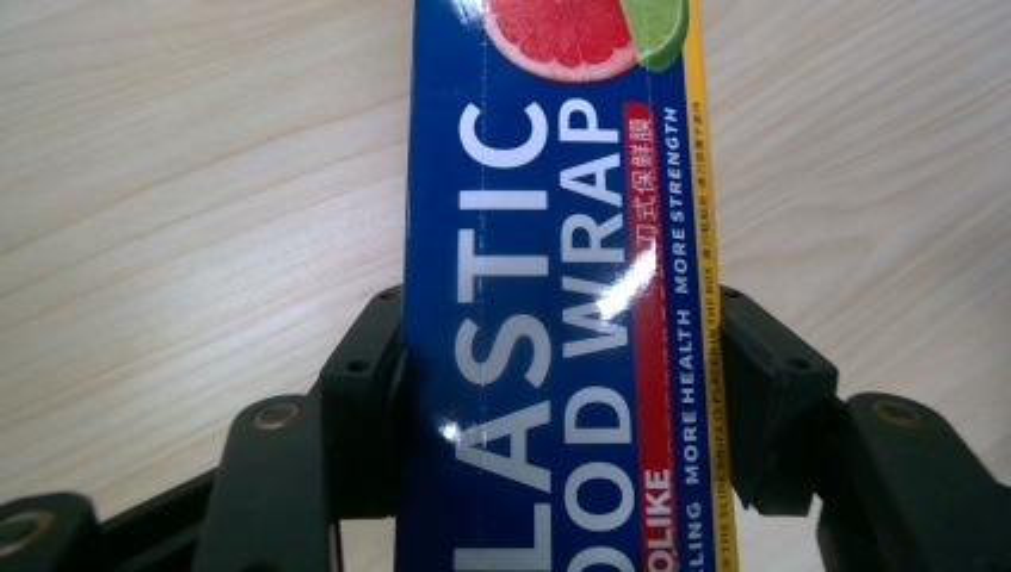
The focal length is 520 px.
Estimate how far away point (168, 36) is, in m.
0.166
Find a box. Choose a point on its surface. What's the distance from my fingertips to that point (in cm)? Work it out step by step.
Where the fingertips would meet: pixel (549, 320), depth ≈ 11.4 cm
Box: pixel (566, 470), depth ≈ 7.2 cm
Ahead = object depth - fingertip depth = 7.2 - 11.4 = -4.2 cm
Right of the fingertips ≈ -0.1 cm
Down from the fingertips ≈ 1.8 cm
Total distance = sqrt(ahead^2 + right^2 + down^2) = sqrt((-4.2)^2 + (-0.1)^2 + 1.8^2) = 4.6 cm
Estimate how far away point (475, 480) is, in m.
0.075
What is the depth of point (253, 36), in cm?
17.1
